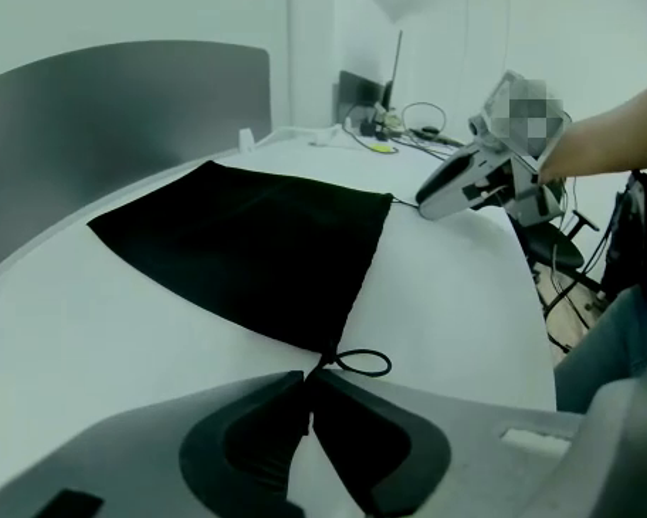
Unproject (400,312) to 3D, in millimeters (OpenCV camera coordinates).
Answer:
(56, 39, 150)

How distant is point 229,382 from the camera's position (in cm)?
10.2

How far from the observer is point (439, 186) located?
263 mm

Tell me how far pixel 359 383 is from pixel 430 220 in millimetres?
239

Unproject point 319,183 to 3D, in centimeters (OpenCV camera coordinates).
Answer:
(-0.5, -11.1, 30.8)

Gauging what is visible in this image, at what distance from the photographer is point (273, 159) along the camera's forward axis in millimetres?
436

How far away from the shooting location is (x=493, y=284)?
18.0cm

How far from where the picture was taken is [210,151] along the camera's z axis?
410 mm

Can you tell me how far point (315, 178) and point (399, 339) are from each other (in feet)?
0.976

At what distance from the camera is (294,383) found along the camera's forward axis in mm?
91

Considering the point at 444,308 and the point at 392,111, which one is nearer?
the point at 444,308

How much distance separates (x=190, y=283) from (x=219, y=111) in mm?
428

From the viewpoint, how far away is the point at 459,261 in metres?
0.202

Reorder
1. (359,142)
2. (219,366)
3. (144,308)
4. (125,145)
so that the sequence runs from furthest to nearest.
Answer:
(359,142), (125,145), (144,308), (219,366)

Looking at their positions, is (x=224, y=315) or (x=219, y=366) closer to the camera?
(x=219, y=366)

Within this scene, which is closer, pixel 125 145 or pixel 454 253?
pixel 454 253

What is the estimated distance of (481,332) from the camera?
13.8 cm

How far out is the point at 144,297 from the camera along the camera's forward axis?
13.7 cm

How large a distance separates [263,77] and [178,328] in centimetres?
59.0

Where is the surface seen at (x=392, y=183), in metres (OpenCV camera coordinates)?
(0.121, -0.131, 0.358)

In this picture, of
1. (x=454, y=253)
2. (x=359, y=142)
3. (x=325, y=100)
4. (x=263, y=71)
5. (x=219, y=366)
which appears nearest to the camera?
(x=219, y=366)

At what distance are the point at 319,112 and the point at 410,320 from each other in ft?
3.304

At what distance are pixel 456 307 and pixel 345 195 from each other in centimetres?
19.5
